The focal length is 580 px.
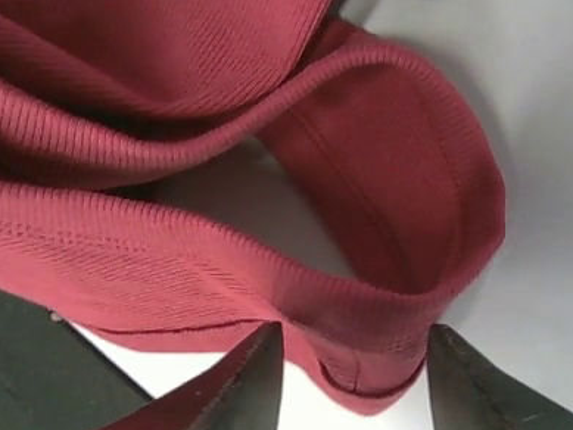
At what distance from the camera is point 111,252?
0.154 m

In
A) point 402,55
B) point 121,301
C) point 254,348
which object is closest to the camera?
point 254,348

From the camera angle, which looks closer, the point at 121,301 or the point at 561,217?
the point at 561,217

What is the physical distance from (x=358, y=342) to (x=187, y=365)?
116mm

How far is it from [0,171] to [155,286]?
47mm

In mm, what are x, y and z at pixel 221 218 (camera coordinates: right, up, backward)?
(-22, -2, -205)

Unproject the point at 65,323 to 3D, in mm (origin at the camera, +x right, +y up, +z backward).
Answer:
(-99, -50, -271)

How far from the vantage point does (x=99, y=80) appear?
0.532 feet

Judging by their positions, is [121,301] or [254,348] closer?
[254,348]

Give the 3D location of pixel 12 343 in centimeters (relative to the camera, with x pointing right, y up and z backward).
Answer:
(-13.4, -6.4, -29.6)

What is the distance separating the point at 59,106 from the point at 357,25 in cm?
8.3

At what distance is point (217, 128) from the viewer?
0.154m

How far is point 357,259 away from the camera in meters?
0.172

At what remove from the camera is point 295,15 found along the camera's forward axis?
0.151 metres

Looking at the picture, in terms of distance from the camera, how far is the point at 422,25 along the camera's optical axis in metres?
0.155

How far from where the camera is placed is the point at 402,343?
13.7 centimetres

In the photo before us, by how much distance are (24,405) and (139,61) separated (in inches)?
8.36

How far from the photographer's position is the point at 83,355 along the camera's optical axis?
26.8 centimetres

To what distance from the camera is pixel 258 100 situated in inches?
6.33

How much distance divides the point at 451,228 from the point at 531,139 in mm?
31

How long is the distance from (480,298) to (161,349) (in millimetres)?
109

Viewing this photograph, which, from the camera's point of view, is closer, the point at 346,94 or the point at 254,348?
the point at 254,348

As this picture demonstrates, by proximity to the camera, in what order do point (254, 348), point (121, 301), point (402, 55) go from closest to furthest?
1. point (254, 348)
2. point (402, 55)
3. point (121, 301)
